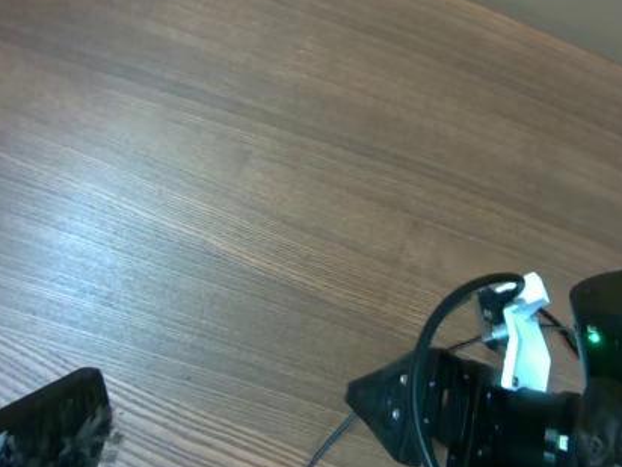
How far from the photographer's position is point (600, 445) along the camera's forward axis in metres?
0.09

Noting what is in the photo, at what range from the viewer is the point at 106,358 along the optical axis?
0.40 m

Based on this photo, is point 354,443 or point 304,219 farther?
point 304,219

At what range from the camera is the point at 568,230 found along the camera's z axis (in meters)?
0.47

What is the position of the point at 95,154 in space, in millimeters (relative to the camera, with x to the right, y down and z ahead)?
(-191, -70, 450)

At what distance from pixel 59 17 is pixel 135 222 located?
22.9 centimetres

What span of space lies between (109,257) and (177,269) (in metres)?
0.06

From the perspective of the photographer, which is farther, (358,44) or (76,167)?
(358,44)

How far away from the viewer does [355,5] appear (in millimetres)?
531

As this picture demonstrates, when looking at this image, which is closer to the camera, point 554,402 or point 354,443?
point 554,402

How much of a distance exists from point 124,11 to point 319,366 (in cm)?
39.6

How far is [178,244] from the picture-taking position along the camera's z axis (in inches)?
17.01

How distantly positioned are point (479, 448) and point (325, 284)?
198 millimetres

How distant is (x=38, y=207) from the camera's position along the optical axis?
431mm

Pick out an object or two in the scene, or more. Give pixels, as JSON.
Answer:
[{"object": "cable", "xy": [418, 383]}]

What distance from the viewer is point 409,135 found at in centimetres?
48.8

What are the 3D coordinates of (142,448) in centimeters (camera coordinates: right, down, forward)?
(-12.6, 16.2, 38.2)

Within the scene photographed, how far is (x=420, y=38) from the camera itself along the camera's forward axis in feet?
1.73
